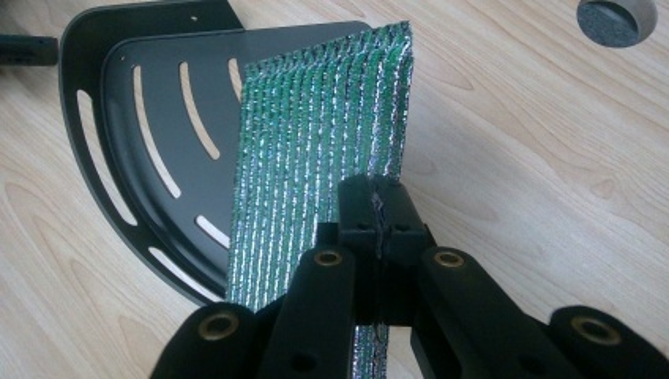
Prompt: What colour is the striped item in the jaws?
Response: It is green with silver stripes.

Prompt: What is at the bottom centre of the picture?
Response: It is a black robotic gripper.

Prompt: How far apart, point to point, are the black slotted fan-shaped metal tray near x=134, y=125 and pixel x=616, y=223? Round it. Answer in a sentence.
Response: Between the black slotted fan-shaped metal tray near x=134, y=125 and pixel x=616, y=223, the distance is 34 cm.

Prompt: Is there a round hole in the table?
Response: Yes, there is a round hole in the table at the top right.

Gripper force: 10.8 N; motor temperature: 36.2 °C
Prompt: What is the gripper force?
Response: 10.8 N

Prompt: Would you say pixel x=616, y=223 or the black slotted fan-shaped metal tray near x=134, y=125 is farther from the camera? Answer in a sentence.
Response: Measured from the camera, the farther of pixel x=616, y=223 and the black slotted fan-shaped metal tray near x=134, y=125 is the black slotted fan-shaped metal tray near x=134, y=125.

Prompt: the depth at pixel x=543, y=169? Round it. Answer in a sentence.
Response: The range from the camera to pixel x=543, y=169 is 22 cm.

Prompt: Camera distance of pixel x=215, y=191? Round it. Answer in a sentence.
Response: The range from the camera to pixel x=215, y=191 is 25 cm.

